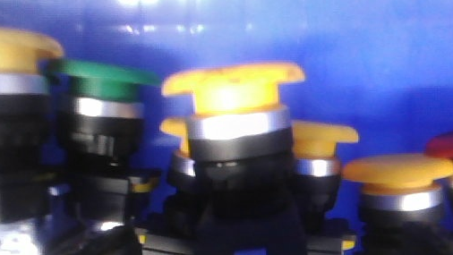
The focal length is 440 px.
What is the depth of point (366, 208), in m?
0.154
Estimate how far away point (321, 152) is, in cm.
14.7
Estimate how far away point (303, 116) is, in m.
0.178
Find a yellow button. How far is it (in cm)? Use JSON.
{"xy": [245, 87], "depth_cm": 11.5}
